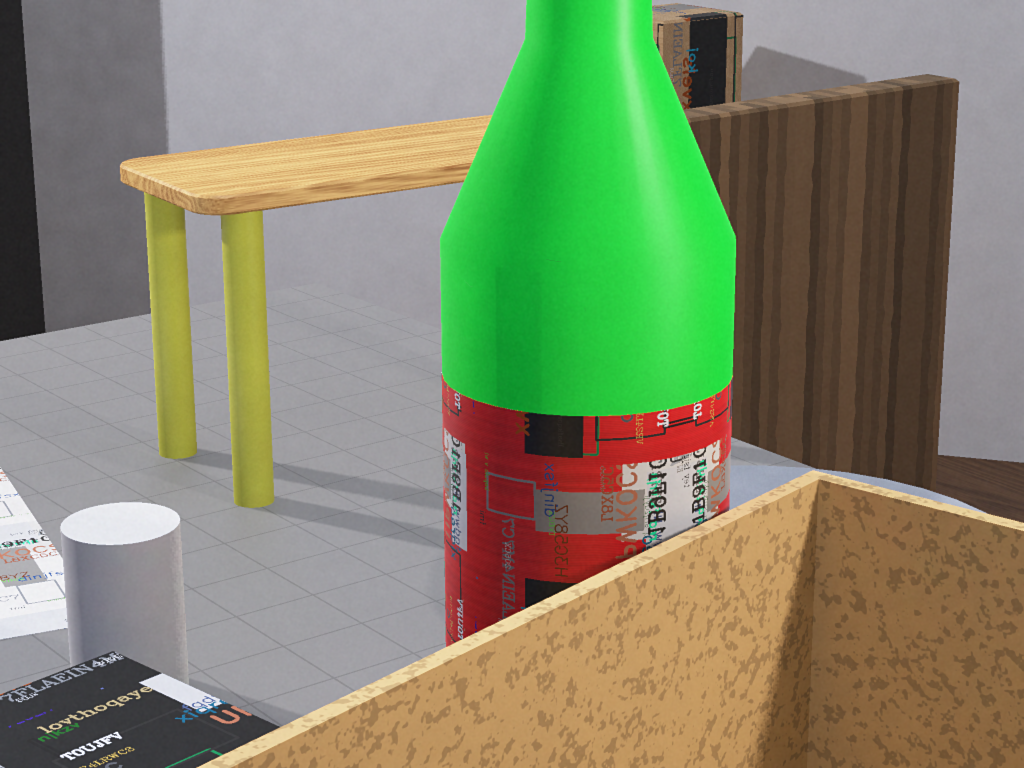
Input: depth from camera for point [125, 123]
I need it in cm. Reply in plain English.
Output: 406.0 cm from the camera.
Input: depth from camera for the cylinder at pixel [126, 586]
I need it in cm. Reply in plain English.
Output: 68.7 cm from the camera.
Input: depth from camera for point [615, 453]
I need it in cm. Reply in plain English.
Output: 52.5 cm from the camera.
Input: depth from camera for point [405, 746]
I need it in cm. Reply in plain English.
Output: 45.2 cm from the camera.
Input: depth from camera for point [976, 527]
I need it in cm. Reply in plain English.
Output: 53.7 cm from the camera.
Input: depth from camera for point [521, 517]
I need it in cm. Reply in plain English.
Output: 53.4 cm from the camera.
